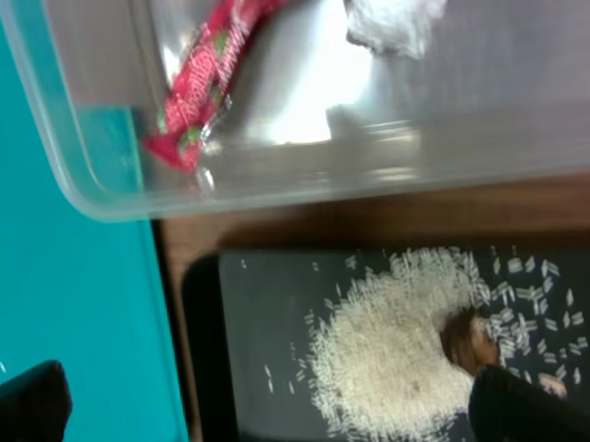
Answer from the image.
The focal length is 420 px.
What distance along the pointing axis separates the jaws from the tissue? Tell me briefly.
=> Looking down the gripper's axis, the fingertips are behind the tissue by 5.3 inches.
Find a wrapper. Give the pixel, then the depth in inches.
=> (x=208, y=78), 7.6 inches
